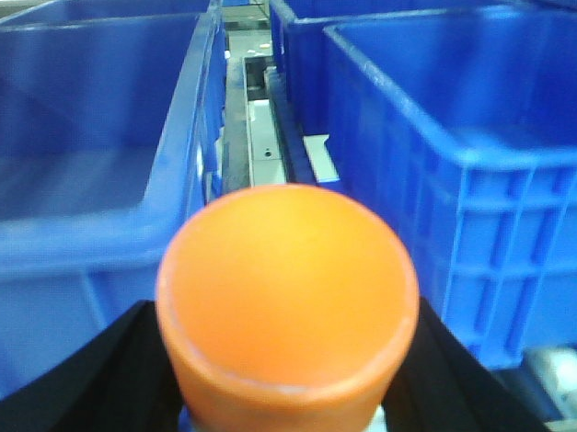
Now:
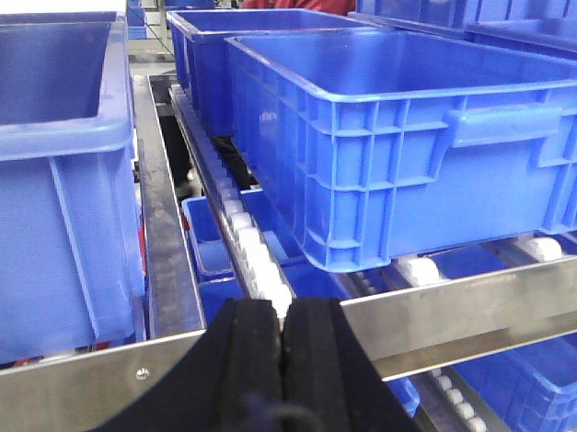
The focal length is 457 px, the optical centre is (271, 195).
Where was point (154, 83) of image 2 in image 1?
[249, 65]
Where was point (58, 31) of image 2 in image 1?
[143, 25]
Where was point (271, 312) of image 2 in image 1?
on the gripper
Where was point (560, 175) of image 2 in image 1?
out of view
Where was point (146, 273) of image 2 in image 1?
hidden
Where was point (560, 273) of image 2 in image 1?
out of view
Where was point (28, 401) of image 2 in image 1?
out of view
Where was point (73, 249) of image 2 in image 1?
hidden
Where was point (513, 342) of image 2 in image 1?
out of view
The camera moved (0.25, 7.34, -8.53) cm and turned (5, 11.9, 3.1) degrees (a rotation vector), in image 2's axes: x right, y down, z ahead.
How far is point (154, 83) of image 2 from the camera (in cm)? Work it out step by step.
Match in image 1: (249, 65)
Lens distortion: small
With the camera's turn undone = (249, 65) rotated by (-5, -11.9, -3.1) degrees = (147, 108)
Shift in y = 108 - 83 = 25 px
Pixels from centre = 108 - 195 = -87 px
Depth = (focal length * move down - pixels from centre * move ahead) / shift = (457 * 7.34 - (-87) * (-8.53)) / 25 = (3354.38 - 742.11) / 25 = 2612.27 / 25 = 104.5 cm
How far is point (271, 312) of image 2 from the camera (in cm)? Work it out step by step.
Match in image 1: it moves with the camera, so can't triangulate
Estimated depth: about 10.6 cm
